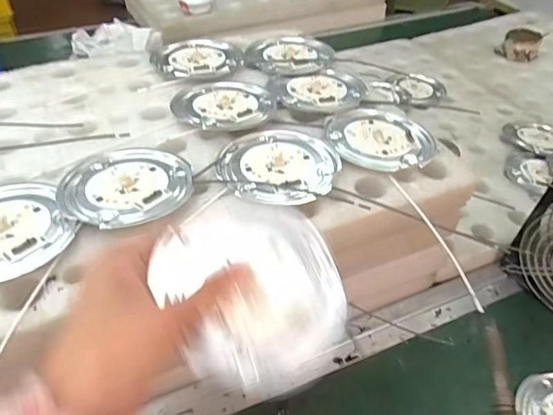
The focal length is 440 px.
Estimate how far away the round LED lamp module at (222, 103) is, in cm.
44.7
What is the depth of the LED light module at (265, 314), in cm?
25.5
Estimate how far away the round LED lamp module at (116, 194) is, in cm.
36.1
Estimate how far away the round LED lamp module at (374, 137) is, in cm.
42.6
